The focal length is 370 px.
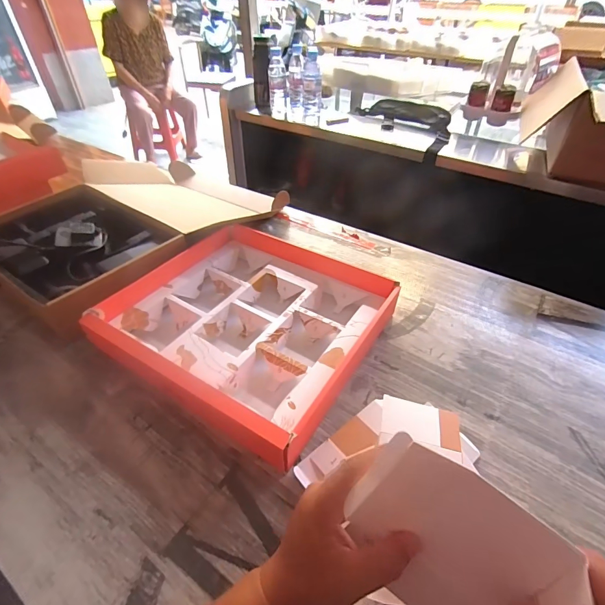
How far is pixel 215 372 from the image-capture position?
50.8 centimetres

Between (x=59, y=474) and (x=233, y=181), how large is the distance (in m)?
1.274

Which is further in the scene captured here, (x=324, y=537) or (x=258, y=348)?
(x=258, y=348)

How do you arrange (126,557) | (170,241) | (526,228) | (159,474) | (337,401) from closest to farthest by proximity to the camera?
(126,557), (159,474), (337,401), (170,241), (526,228)

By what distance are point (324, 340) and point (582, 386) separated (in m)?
0.382

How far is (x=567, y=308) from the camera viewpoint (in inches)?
26.09

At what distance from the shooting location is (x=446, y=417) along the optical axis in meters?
0.406

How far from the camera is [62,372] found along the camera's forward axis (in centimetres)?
54.7

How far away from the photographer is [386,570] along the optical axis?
26.7cm

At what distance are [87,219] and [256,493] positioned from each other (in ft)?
2.223

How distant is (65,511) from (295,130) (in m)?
1.246

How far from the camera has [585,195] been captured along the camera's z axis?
976mm

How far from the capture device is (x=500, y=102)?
1.126m

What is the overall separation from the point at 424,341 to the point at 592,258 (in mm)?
767

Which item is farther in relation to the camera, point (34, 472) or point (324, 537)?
point (34, 472)

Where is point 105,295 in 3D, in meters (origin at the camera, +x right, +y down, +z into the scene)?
(-0.322, -0.011, 0.597)

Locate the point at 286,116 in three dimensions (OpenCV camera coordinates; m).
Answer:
(-0.056, -0.650, 1.277)

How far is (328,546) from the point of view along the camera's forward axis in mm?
266

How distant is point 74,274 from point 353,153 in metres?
1.284

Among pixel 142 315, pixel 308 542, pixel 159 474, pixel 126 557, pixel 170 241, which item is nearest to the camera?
pixel 308 542

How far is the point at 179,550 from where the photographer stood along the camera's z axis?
15.18 inches

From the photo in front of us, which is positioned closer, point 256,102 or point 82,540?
point 82,540

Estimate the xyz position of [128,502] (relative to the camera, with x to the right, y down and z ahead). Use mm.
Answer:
(-200, 229, 419)
